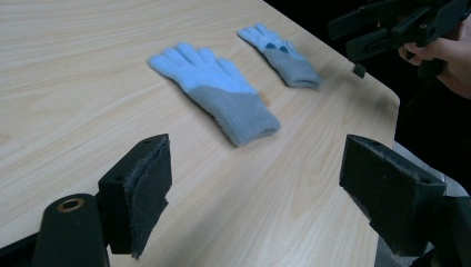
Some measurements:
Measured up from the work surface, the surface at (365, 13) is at 9 centimetres.
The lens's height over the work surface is 15 centimetres.
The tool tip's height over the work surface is 7 centimetres.
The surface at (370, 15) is 9 centimetres above the work surface.
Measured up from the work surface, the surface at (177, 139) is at 0 centimetres.
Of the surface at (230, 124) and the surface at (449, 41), the surface at (230, 124) is lower.
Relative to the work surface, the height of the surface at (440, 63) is 9 centimetres.
